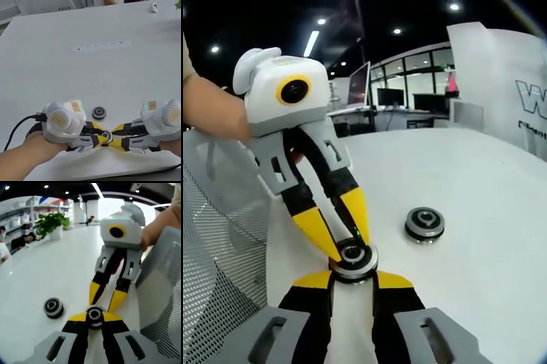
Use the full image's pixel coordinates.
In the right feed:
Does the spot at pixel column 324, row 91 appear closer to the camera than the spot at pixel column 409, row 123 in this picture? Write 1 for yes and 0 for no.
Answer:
1
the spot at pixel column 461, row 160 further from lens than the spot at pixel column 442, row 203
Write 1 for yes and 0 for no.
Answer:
1
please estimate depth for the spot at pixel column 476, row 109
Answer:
125.7 cm
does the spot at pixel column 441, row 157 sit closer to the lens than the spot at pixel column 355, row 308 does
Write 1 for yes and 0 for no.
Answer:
0
